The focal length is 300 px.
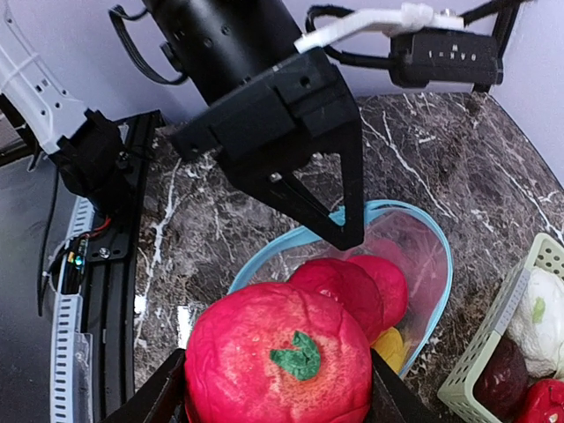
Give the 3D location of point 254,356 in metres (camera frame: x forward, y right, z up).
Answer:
(0.072, -0.005, -0.037)

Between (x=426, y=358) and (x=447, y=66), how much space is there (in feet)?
0.94

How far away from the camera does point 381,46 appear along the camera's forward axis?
0.46 meters

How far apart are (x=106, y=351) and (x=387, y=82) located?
61.5 centimetres

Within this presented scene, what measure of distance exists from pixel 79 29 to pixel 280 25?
1.575 ft

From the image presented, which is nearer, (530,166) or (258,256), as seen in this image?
(258,256)

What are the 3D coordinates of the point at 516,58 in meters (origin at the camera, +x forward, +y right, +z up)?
(0.432, 0.509, 0.321)

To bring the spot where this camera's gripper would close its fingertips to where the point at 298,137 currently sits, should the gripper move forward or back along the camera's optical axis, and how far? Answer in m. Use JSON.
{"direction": "forward", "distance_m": 0.028}

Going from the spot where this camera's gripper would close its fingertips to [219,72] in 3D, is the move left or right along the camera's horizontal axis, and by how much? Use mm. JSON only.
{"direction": "left", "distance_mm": 22}

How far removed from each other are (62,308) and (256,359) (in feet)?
1.25

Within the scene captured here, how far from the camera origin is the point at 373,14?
0.304ft

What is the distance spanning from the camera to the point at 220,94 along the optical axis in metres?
0.12

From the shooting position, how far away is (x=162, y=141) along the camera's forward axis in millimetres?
481

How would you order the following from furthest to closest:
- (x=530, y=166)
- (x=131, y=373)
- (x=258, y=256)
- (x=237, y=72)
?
1. (x=530, y=166)
2. (x=131, y=373)
3. (x=258, y=256)
4. (x=237, y=72)

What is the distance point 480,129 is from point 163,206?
0.56 m

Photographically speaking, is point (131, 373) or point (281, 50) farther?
point (131, 373)

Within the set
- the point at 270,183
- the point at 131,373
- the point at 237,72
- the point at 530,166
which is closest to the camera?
the point at 237,72

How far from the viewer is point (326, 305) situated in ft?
0.28

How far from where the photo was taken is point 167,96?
51.6cm

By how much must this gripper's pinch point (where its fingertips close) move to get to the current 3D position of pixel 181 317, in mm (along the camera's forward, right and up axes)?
(220, -104, -66)

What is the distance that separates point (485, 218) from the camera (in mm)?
353

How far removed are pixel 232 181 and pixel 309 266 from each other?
0.09 meters

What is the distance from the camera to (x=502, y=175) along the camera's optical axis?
15.43 inches

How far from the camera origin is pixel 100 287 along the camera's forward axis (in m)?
0.34

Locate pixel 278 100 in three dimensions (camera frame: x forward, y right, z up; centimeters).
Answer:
(9.1, 0.1, 3.5)

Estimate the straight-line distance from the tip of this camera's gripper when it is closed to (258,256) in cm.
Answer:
8.8
